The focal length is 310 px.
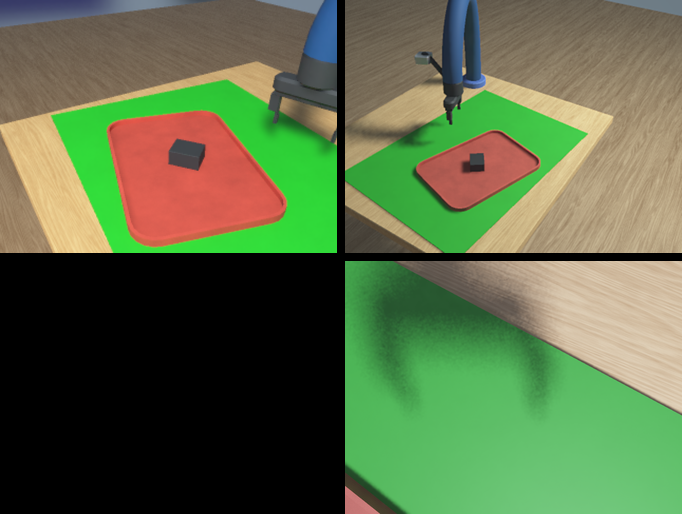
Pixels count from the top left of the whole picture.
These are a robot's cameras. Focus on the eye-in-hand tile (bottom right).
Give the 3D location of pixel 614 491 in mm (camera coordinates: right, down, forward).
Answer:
(73, 75, 222)

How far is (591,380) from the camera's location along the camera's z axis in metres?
0.216

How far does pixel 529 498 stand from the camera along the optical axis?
0.223 meters

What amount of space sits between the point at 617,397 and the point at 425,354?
139 millimetres

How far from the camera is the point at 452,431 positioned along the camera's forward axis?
0.220 metres

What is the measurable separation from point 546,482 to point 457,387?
0.307 ft

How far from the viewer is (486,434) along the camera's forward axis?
0.723 feet

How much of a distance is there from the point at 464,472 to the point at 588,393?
10.6 cm

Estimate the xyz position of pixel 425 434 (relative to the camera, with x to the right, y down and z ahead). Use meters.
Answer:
(-0.064, 0.034, 0.221)

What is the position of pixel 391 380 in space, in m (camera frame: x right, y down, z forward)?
(-0.087, -0.005, 0.218)

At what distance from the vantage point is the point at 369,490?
0.737ft

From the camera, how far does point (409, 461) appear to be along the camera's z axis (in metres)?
0.223

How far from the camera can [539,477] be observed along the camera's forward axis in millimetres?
222

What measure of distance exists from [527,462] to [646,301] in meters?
0.141

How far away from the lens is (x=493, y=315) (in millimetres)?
214

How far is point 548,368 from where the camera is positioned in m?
0.216

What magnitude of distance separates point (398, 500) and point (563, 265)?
20.6cm

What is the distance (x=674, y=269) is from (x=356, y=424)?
250mm
